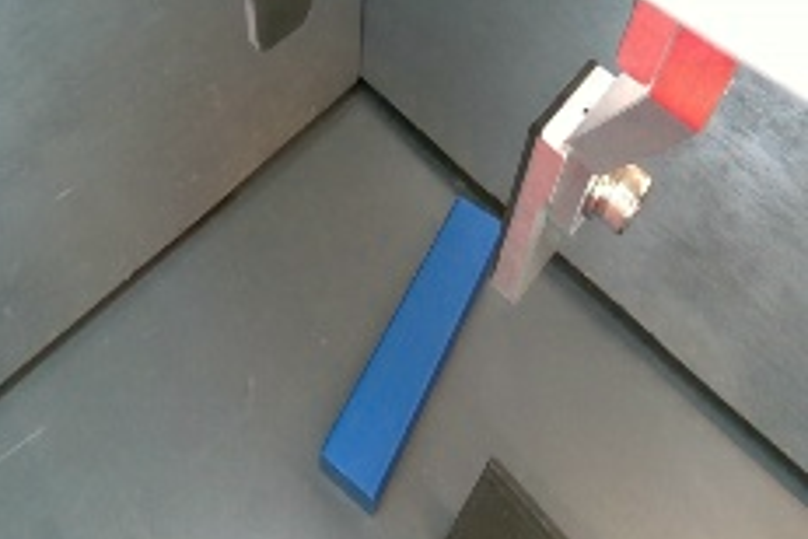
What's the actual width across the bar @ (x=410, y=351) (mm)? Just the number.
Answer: 34
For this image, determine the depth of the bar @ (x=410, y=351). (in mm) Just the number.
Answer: 292
